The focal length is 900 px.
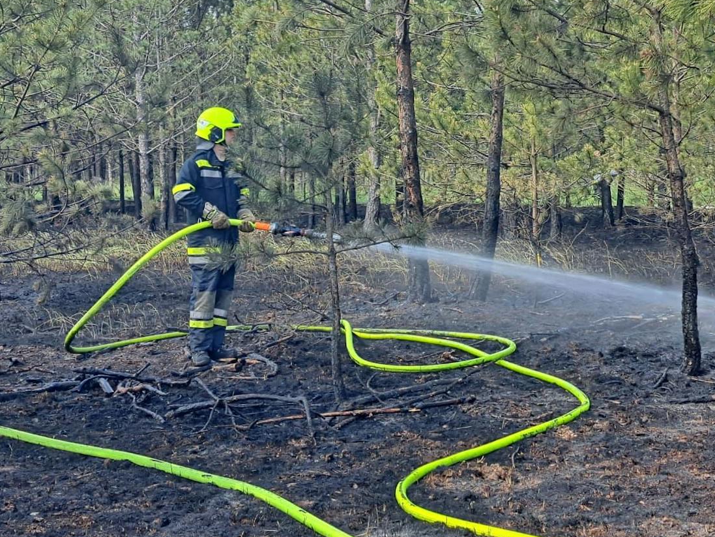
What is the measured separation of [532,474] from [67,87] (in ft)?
21.8

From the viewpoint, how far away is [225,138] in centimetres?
717

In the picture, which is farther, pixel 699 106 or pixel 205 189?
pixel 699 106

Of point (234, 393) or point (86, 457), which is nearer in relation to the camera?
point (86, 457)

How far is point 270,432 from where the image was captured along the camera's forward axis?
5.76 metres

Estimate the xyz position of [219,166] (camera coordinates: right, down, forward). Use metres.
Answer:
(-1.11, -0.82, 7.27)

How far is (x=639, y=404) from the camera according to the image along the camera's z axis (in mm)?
6022

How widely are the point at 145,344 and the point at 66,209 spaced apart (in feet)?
8.14

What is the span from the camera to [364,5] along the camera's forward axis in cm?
1235

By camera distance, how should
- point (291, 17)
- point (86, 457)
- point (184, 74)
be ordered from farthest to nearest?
point (184, 74) > point (291, 17) > point (86, 457)

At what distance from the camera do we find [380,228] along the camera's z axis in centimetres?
632

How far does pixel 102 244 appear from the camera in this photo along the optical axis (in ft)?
33.1

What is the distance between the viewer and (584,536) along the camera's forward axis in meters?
3.90

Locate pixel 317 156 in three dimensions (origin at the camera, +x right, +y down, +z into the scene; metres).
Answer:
(-0.26, -0.73, 5.82)

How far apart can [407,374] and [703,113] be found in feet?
28.3

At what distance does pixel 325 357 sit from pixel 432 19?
22.6 feet

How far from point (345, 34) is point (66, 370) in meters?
4.57

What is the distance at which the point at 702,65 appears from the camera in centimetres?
922

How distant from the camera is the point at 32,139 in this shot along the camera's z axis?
9.73m

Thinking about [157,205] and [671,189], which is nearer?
[671,189]

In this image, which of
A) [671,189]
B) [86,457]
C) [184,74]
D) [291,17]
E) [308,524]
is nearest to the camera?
[308,524]

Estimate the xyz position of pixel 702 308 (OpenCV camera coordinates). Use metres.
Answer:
(4.01, 0.46, 10.35)

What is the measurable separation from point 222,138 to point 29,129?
3.79 metres
